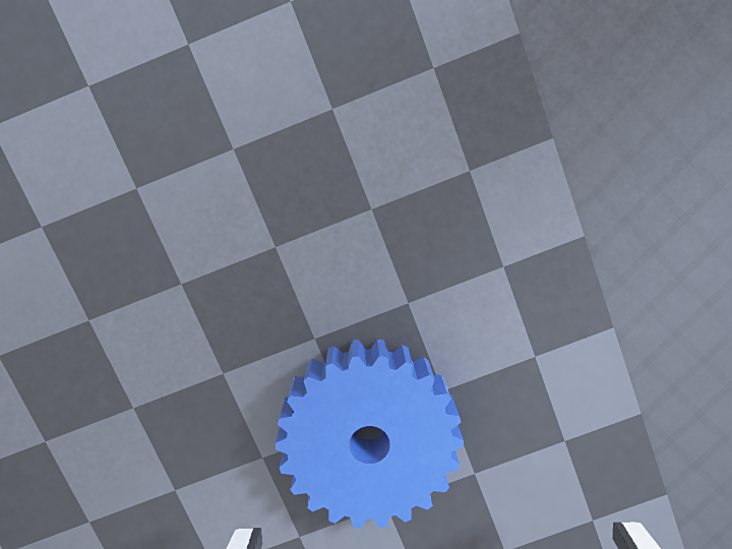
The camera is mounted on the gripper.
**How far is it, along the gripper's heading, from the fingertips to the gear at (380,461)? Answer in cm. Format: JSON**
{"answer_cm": 1.4}

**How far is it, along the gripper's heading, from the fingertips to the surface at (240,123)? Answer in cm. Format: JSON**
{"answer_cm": 2.6}

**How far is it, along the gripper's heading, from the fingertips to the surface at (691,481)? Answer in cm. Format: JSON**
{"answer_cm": 3.2}

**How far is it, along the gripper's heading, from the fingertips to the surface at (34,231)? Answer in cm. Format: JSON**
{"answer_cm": 2.4}

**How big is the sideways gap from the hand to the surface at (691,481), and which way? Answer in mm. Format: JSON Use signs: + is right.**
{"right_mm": 77}

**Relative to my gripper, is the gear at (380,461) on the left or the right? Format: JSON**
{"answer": "left"}

